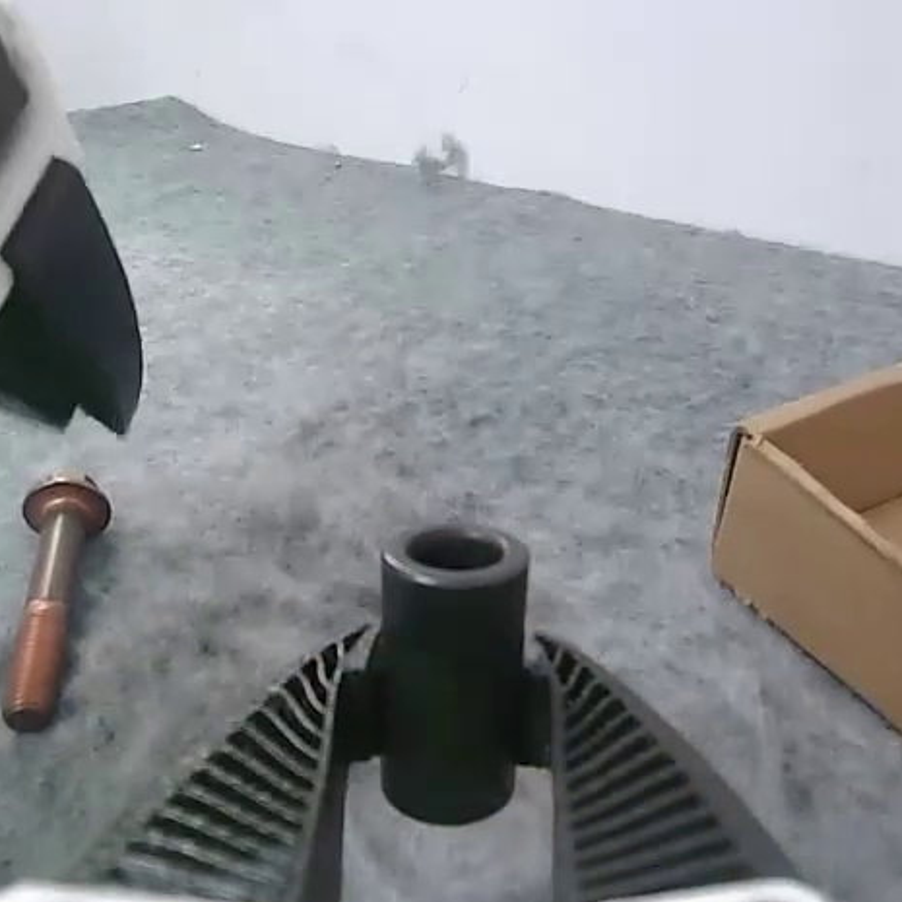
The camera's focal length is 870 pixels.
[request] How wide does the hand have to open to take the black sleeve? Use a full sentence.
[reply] The breadth of the black sleeve is about 2.0cm.
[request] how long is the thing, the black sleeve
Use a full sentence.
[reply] Measured along its longest side, the black sleeve is about 4.0cm.
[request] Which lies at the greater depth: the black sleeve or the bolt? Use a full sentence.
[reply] Comparing how far the black sleeve and the bolt are from the camera, the farther is the bolt.
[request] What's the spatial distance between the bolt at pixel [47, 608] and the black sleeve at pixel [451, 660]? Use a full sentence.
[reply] Taking depth into account, the bolt and the black sleeve are 12.4cm apart.
